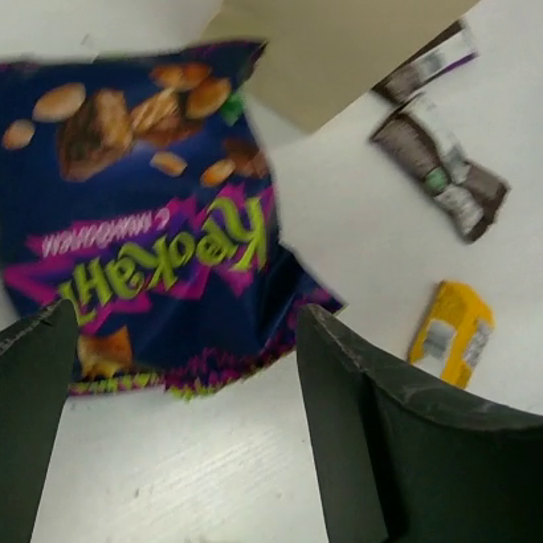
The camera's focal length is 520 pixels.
Prompt: Say whether the arm needs to shift left or right to align with the paper bag located at <371, 13>. Reply in plain English.
Response: Relative to my fingers, the paper bag located at <371, 13> is on my right.

Prompt: Could you estimate how far the paper bag located at <371, 13> is from the camera? Reply in plain English.
Response: The picture puts the paper bag located at <371, 13> at a depth of 0.296 m.

